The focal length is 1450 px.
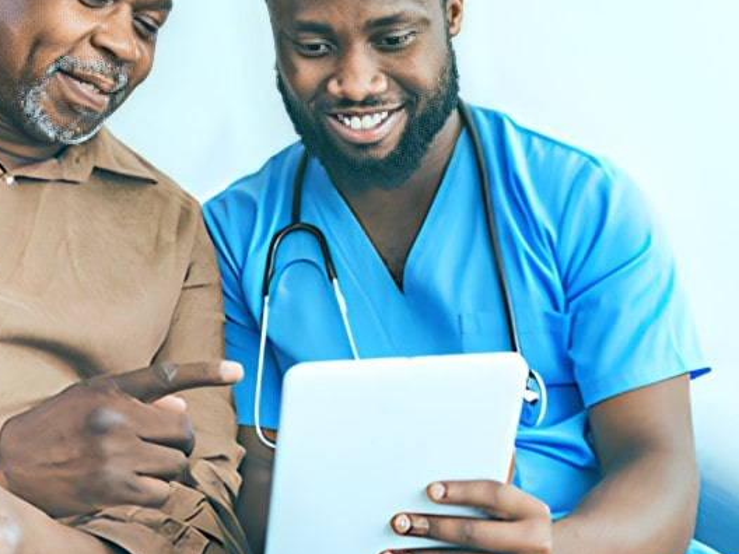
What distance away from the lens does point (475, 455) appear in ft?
4.02

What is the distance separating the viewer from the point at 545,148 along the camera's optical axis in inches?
59.3

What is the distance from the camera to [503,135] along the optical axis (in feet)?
4.99

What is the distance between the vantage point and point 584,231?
147 cm

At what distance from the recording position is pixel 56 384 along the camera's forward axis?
1.35 m

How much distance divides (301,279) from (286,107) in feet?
0.58

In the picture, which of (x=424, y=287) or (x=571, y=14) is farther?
(x=571, y=14)

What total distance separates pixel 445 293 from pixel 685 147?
608 mm

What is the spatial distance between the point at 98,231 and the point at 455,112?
395 millimetres

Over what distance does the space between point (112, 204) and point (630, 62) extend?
77 cm

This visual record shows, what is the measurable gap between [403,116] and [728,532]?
549 mm

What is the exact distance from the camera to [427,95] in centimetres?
145

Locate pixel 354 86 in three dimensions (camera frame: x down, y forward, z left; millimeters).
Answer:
(-185, 1403, 14)

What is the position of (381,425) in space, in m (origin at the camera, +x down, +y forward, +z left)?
(0.12, 1.20, -0.01)

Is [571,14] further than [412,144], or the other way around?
[571,14]

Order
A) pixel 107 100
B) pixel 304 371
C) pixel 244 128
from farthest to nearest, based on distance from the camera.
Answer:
pixel 244 128 → pixel 107 100 → pixel 304 371

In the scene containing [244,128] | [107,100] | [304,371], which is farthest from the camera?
[244,128]

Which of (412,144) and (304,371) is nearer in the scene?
(304,371)

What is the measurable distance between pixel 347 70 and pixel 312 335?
0.87 feet

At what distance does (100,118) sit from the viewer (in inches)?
55.2

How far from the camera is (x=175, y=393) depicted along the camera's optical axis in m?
1.31

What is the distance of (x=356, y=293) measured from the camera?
1.47 m

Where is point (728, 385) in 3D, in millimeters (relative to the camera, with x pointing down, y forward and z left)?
(149, 2049, -495)
